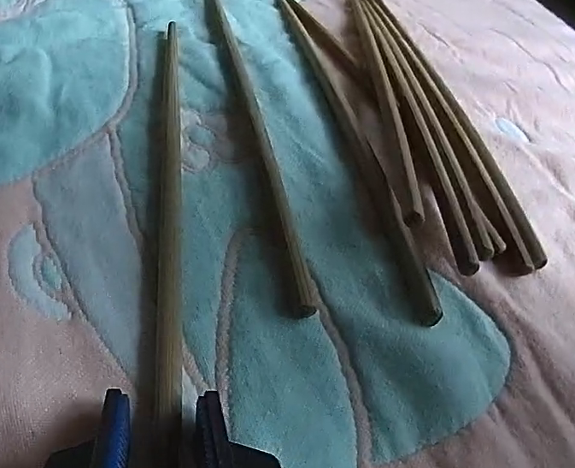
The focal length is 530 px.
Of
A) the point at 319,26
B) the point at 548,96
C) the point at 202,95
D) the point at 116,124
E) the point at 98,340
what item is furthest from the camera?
the point at 548,96

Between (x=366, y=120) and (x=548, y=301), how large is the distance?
0.111 m

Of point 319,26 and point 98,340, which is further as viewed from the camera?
point 319,26

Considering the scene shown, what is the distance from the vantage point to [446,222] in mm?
195

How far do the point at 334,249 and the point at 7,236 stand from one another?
4.20 inches

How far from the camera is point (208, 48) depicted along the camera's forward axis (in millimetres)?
250

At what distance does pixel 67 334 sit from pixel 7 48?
169 mm

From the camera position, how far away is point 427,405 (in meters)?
0.144

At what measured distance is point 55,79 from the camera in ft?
0.690

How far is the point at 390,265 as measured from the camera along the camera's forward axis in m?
0.177

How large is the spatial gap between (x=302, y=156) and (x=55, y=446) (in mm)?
141

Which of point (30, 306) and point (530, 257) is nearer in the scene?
point (30, 306)

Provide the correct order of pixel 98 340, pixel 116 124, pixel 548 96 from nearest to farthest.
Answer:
pixel 98 340 < pixel 116 124 < pixel 548 96

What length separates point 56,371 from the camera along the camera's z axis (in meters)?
0.123

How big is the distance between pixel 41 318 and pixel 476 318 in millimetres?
138

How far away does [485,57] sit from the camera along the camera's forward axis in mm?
328

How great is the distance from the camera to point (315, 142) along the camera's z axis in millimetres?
214

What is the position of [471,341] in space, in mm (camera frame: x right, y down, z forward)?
(61, 33, 163)

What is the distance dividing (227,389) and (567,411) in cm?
11.5

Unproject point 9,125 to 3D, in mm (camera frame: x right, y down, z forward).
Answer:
(-107, -45, 184)

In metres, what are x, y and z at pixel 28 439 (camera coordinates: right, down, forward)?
(-0.061, 0.050, 0.108)

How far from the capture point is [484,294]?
17.9 centimetres

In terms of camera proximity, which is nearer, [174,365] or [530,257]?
[174,365]
